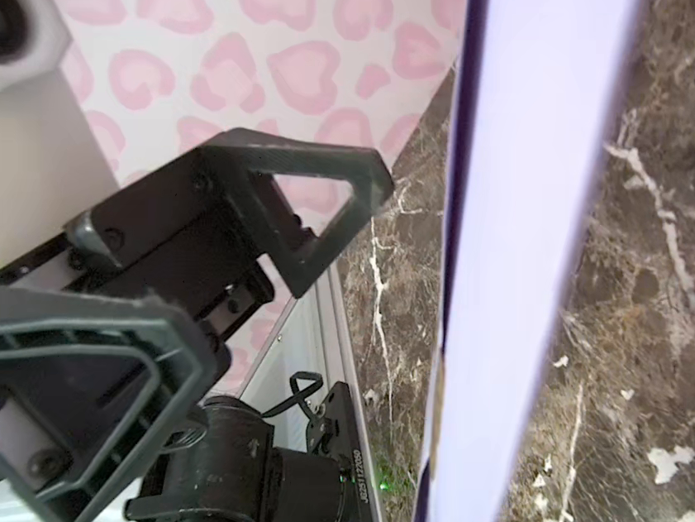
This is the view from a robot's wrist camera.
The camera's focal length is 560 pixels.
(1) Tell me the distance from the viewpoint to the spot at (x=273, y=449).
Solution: roughly 44.0 centimeters
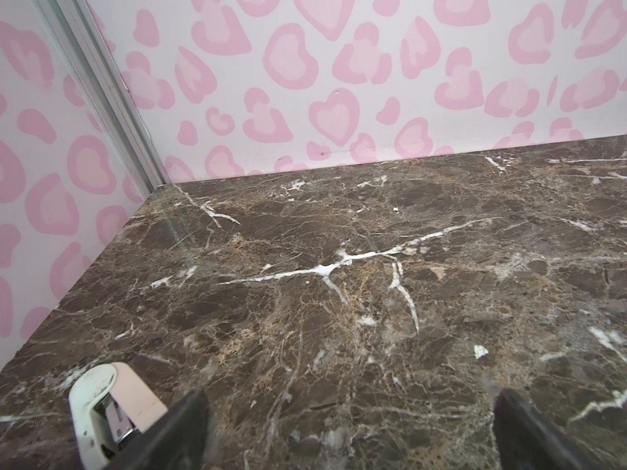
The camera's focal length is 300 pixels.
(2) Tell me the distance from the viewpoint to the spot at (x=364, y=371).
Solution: roughly 20.4 centimeters
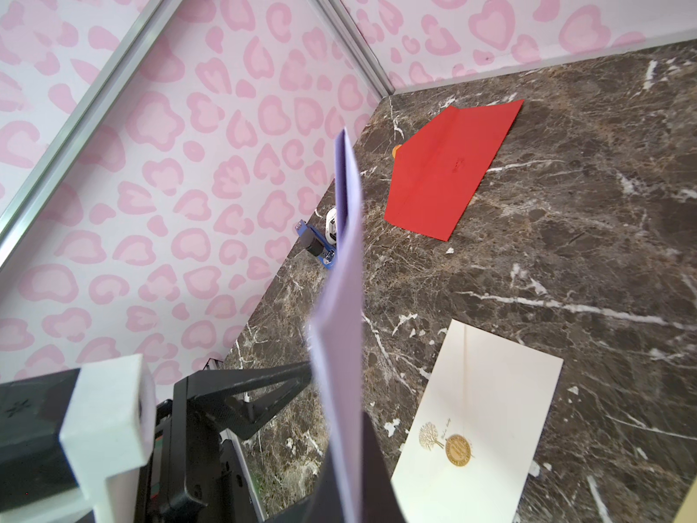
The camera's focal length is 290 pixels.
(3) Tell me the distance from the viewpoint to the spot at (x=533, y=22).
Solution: roughly 41.3 centimeters
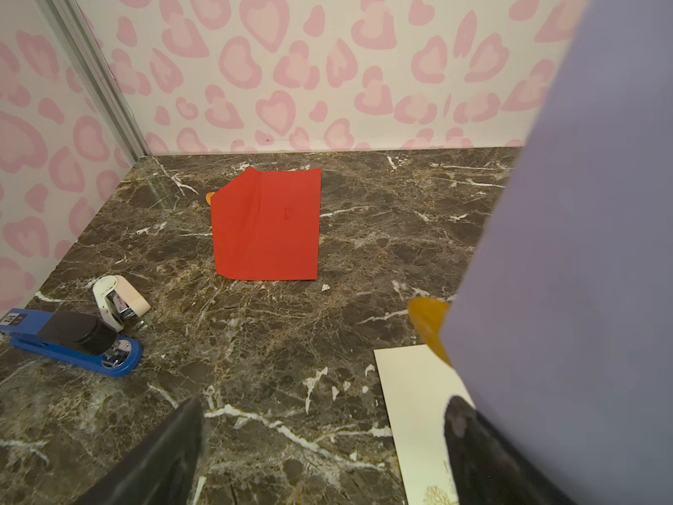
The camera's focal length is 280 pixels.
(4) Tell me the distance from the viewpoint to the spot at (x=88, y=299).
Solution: roughly 32.9 centimeters
